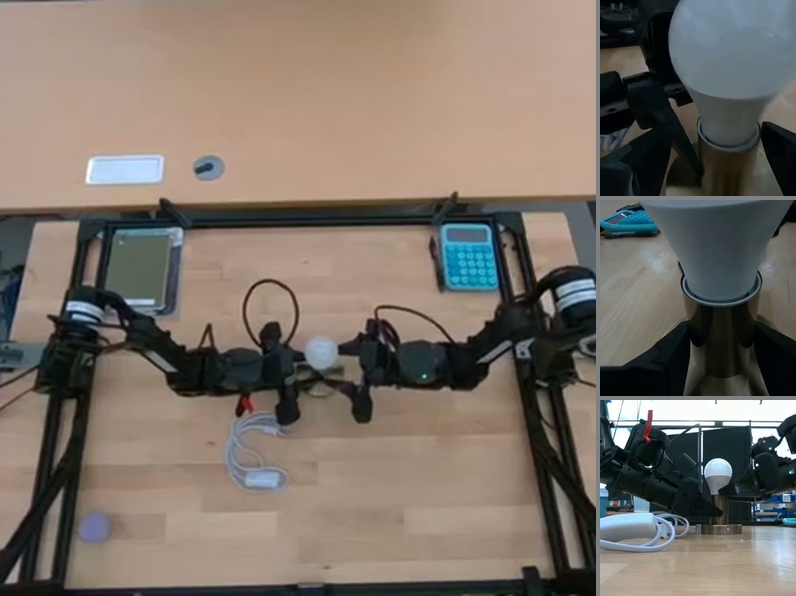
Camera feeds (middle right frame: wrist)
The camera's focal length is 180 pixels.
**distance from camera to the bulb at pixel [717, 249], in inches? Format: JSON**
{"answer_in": 2.2}

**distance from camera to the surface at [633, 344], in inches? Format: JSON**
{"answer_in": 6.4}

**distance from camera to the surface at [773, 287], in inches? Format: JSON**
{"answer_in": 7.9}

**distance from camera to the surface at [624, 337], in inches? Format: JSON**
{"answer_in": 6.7}

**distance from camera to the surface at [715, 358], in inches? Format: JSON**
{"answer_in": 3.9}

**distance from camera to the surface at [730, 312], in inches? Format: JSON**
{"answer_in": 3.0}

